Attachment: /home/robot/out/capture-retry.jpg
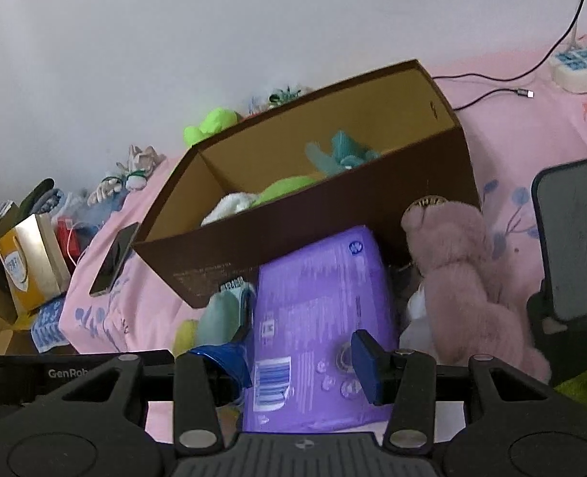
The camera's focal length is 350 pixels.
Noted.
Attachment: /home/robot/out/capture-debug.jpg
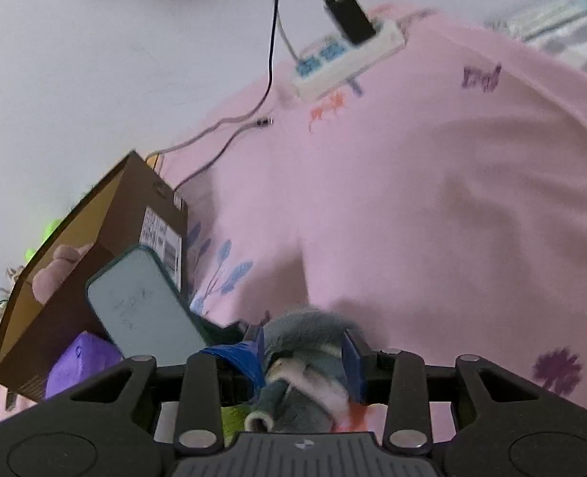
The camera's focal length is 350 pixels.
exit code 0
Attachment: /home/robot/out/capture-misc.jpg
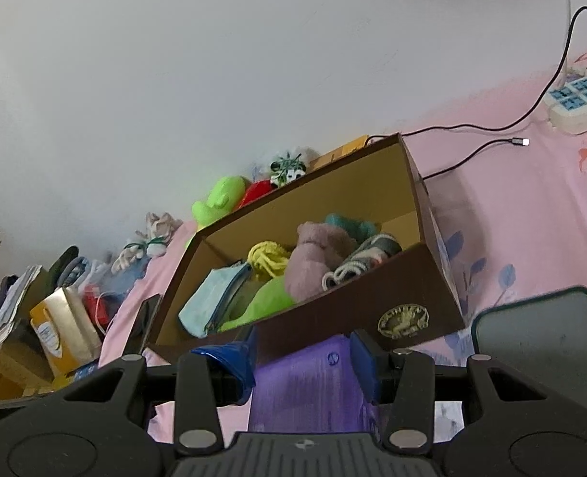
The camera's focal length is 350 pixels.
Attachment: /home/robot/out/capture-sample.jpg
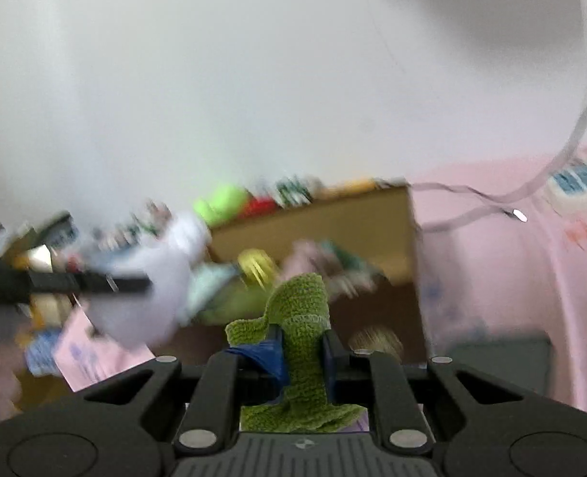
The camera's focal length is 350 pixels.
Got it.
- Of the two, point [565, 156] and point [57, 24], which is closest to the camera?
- Point [565, 156]
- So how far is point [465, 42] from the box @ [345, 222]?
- 40.8 centimeters
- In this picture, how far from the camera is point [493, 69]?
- 52.3 centimeters
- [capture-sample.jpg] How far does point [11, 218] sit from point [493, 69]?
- 195.2 centimeters
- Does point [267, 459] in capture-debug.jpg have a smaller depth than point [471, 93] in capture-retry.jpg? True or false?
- True
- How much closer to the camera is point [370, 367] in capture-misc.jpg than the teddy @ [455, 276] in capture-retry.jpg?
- 7.9 centimeters
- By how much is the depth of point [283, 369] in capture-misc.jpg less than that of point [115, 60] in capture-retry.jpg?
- 40.4 centimeters
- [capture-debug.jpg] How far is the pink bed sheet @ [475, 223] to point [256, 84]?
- 54.5 centimeters
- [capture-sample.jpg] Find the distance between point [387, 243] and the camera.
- 47.8 centimeters
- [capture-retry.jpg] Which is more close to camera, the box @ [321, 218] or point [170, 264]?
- The box @ [321, 218]
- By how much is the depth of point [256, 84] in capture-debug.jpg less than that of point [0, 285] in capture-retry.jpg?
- 13.1 centimeters
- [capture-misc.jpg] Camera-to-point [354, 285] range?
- 25.5 centimeters
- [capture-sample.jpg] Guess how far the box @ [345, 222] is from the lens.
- 47.9 centimeters
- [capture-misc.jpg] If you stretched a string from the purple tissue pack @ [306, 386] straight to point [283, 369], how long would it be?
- 3.4 centimeters
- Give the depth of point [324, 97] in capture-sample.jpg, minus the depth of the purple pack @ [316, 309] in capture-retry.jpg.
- 42.9 centimeters
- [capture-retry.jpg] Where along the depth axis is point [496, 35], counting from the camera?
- 51.3 centimeters
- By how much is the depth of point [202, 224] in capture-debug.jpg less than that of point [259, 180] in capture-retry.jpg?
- 8.9 centimeters
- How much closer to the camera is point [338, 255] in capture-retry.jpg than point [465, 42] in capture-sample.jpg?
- 25.1 centimeters
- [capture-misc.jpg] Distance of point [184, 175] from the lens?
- 83.6 centimeters
